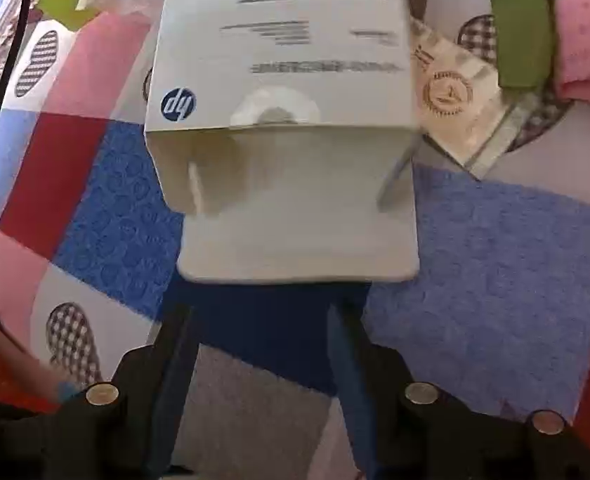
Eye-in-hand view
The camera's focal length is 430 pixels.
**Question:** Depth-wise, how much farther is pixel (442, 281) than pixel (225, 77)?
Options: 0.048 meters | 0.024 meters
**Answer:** 0.024 meters

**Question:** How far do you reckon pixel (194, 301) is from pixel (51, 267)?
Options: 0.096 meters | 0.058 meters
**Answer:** 0.096 meters

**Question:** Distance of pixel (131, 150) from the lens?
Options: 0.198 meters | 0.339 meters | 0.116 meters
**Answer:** 0.198 meters

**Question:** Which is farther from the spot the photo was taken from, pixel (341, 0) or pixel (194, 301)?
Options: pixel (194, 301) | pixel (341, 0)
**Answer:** pixel (194, 301)

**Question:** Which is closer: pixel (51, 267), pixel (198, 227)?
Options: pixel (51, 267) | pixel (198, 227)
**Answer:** pixel (198, 227)

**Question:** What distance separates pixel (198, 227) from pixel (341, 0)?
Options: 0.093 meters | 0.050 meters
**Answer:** 0.093 meters

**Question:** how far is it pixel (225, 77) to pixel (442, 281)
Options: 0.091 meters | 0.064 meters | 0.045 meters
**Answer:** 0.091 meters

